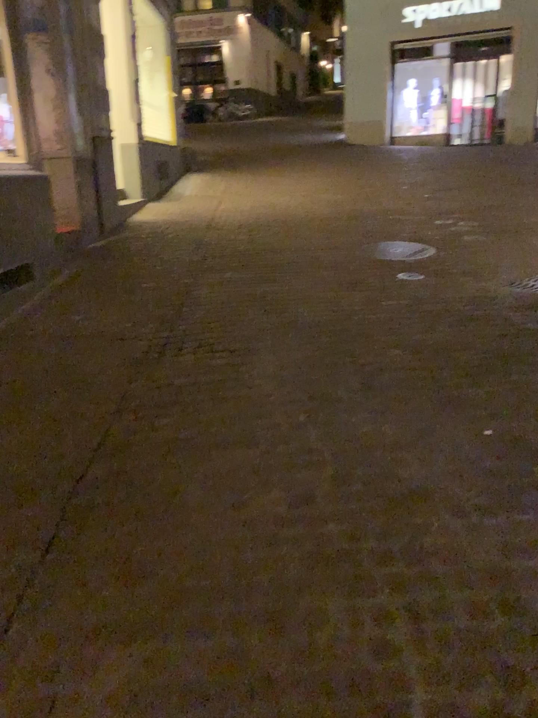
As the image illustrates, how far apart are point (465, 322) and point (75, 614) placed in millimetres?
2898

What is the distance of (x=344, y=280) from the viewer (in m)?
4.69

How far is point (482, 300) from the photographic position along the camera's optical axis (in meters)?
4.14

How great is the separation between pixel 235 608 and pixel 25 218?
12.4ft

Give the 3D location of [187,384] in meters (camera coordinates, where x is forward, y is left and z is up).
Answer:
(3.08, 0.42, -0.17)

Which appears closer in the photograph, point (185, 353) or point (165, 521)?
point (165, 521)

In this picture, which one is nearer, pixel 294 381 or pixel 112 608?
pixel 112 608

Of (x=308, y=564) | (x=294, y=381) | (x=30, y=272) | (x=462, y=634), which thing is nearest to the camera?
(x=462, y=634)

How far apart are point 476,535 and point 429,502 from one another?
0.21m

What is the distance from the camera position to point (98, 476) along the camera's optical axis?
2332mm

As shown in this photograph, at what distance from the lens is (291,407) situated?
2.80m

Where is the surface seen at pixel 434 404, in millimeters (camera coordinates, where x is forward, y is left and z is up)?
(2789, -785, -248)

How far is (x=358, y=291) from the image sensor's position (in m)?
4.41

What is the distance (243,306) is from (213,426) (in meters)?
1.67

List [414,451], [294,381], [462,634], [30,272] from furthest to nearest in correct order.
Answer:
[30,272] > [294,381] > [414,451] > [462,634]

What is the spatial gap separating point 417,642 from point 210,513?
819mm

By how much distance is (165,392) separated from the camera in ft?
9.84

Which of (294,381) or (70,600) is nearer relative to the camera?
(70,600)

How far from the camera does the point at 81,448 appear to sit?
253cm

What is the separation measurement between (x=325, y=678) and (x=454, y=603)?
0.46m

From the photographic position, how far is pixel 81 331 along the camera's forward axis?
3.79m

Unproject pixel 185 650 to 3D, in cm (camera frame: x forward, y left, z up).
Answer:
(156, 22, -79)

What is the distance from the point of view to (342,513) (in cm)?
207
